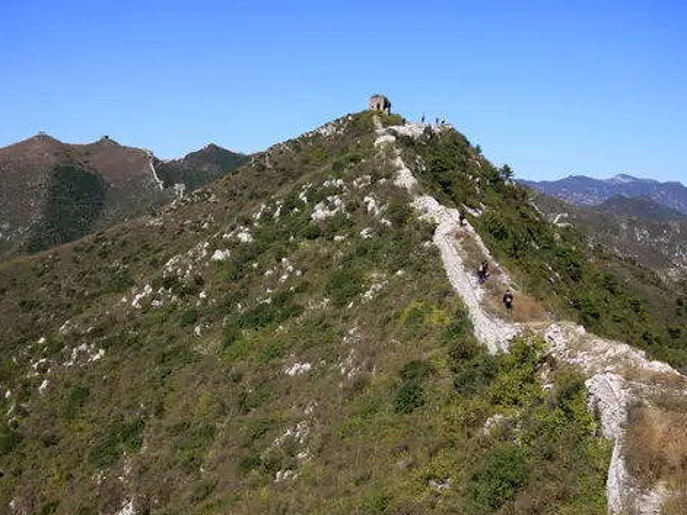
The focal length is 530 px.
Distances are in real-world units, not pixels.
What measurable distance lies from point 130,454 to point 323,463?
1737 cm

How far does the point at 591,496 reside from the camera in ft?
44.4

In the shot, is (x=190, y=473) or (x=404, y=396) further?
(x=190, y=473)

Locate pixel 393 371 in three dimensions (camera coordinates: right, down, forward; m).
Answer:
(2.29, 5.25, 24.31)

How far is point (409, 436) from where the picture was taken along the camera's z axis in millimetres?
19875

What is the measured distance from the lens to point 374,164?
48.5 m

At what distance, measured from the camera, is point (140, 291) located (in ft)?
171

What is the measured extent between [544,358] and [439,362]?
4.97 metres

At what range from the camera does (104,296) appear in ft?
186

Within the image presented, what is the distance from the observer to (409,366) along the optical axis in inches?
924

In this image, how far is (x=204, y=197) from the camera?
73.8m

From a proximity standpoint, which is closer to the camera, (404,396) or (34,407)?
(404,396)

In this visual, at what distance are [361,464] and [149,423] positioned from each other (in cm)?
2005

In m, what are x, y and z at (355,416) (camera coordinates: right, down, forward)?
(0.52, 7.05, 23.32)

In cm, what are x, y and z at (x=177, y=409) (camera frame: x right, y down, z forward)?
(-1095, 999, 3449)

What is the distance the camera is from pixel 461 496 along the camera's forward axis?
15978 mm

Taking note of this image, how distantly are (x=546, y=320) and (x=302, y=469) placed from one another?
39.3ft

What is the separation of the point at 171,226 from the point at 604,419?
208 ft

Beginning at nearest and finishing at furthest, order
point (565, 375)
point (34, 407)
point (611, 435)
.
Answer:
point (611, 435) < point (565, 375) < point (34, 407)

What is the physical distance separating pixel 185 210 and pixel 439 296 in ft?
176

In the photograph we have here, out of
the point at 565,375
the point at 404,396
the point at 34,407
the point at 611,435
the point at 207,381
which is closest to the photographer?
the point at 611,435

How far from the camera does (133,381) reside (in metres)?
39.8

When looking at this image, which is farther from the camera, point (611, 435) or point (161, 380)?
point (161, 380)
